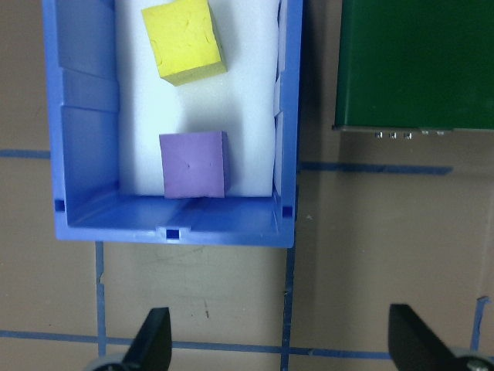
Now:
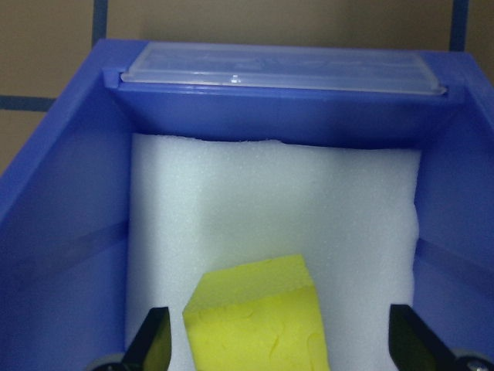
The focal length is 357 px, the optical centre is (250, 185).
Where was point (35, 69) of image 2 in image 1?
out of view
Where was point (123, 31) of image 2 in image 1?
out of view
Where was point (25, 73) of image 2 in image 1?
out of view
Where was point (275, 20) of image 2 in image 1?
out of view
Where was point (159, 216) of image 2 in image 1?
out of view
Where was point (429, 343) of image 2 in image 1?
on the gripper
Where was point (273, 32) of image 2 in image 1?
out of view
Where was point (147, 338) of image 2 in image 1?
on the gripper
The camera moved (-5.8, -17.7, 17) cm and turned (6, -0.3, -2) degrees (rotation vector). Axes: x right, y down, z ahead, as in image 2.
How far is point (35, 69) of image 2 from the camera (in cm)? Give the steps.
Same point in image 1: out of view, so can't triangulate
Depth: about 24.8 cm
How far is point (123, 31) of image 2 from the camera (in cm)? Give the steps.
Same point in image 1: out of view, so can't triangulate
Depth: about 24.3 cm
